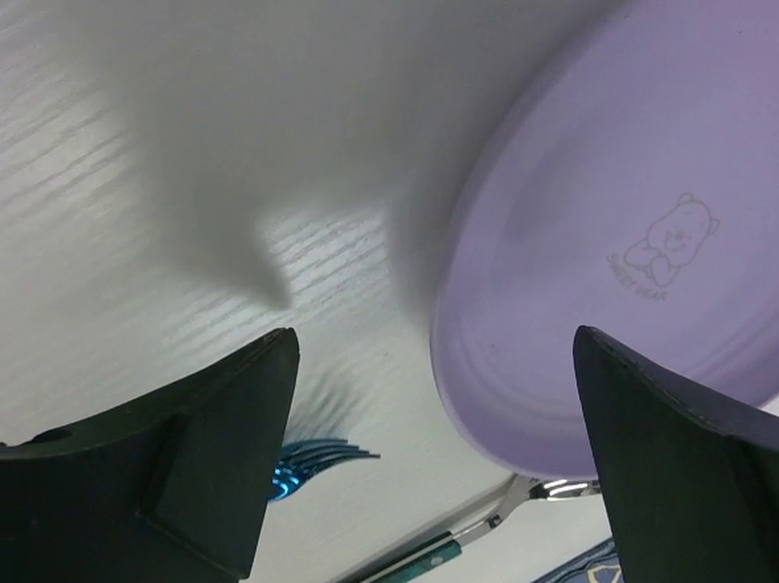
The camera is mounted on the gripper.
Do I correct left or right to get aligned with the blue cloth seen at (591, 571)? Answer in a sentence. The lateral correction needed for the blue cloth seen at (591, 571) is to the right.
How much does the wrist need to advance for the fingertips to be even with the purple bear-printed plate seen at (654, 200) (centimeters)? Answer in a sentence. Projected onto the approach axis, the distance from the fingertips to the purple bear-printed plate seen at (654, 200) comes to 5.3 centimeters.
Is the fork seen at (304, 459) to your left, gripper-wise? yes
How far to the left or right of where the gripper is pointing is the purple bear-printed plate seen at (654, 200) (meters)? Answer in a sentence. To be in line with the purple bear-printed plate seen at (654, 200), the fingertips should slide 0.076 meters to the right.
